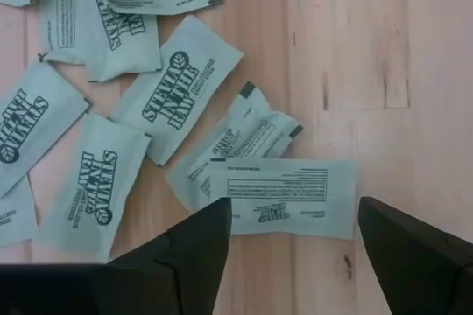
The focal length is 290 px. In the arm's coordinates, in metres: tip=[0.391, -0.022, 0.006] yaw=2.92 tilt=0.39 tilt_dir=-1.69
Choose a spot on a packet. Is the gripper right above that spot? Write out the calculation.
Packet: at (165, 99)
Spot straight below the gripper: (297, 203)
Gap right in the picture: about -0.056 m
Gap up in the picture: about 0.046 m
Picture right, in the arm's axes = (cos(yaw), sin(yaw)) = (cos(2.92), sin(2.92)) = (-0.976, 0.220)
Picture up, in the arm's axes = (-sin(yaw), cos(yaw)) = (-0.220, -0.976)
Move = gap right * picture right + gap up * picture up = -0.056 * (-0.976, 0.220) + 0.046 * (-0.220, -0.976) = (0.045, -0.057) m
Goal = tip + move = (0.391, -0.022) + (0.045, -0.057) = (0.436, -0.079) m
Distance to move = sqrt(0.045^2 + (-0.057)^2) = 0.073 m
Lined up (within 0.02 m)? 0.073 >= 0.02, so no
